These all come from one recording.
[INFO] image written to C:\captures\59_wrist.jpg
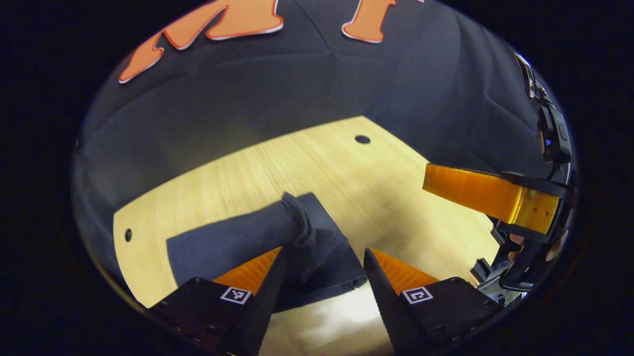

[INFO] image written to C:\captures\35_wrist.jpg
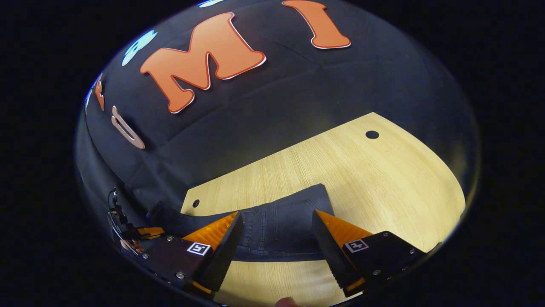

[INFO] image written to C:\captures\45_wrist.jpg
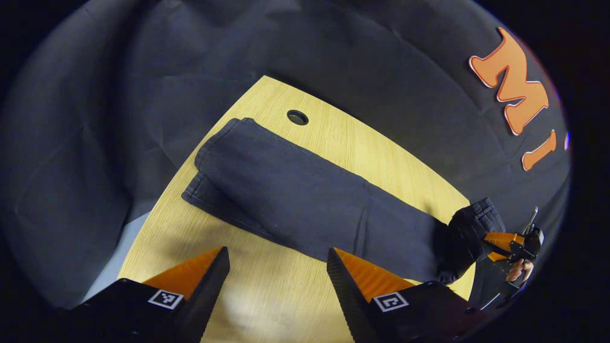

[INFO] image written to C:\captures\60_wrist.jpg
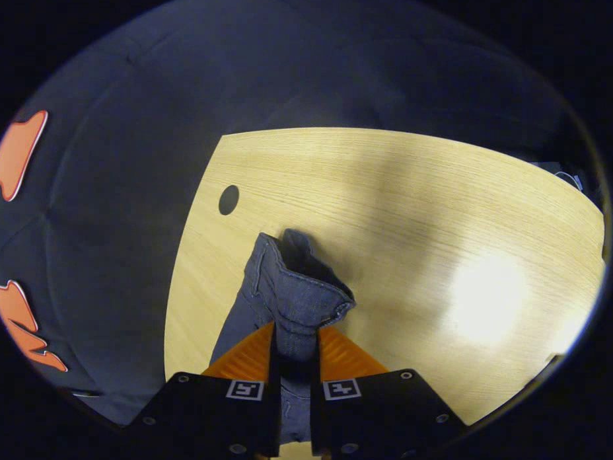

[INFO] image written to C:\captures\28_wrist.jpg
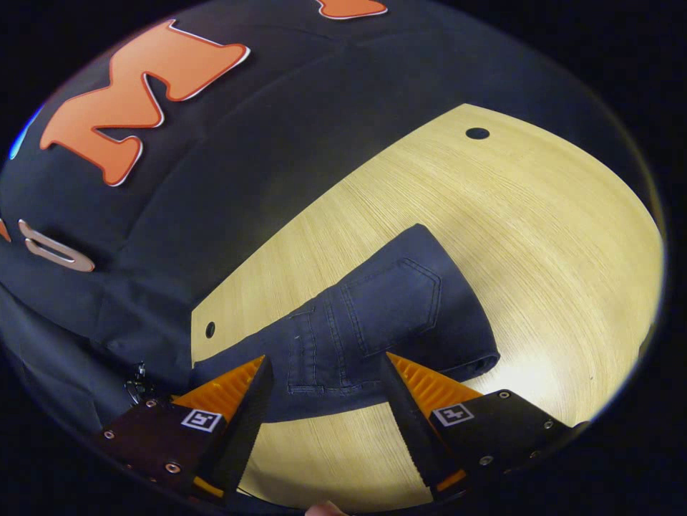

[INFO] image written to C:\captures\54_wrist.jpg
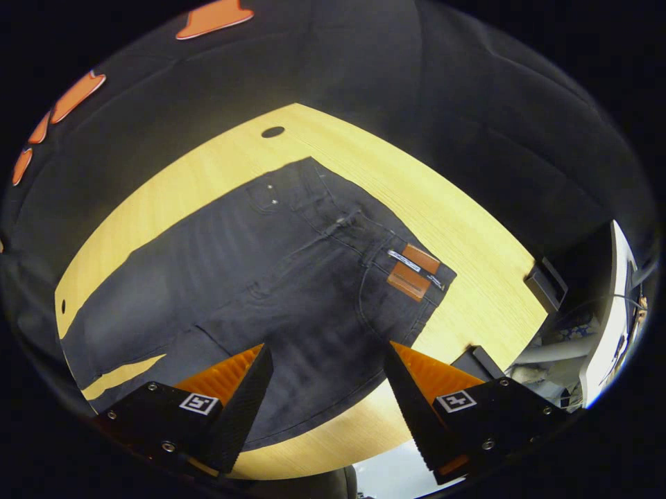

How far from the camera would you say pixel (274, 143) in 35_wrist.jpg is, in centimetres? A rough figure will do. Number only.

56

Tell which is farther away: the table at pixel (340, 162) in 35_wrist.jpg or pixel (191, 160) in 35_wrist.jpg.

pixel (191, 160) in 35_wrist.jpg

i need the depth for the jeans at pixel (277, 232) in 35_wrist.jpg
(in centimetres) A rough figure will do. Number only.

29

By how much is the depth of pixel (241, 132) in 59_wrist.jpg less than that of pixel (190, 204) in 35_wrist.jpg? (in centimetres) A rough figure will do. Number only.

15

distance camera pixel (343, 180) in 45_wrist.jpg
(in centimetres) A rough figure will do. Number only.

31

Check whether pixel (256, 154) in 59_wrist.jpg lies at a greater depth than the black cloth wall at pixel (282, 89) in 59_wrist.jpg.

Yes

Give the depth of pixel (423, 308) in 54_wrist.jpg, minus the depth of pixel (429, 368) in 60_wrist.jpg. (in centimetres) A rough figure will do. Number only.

10

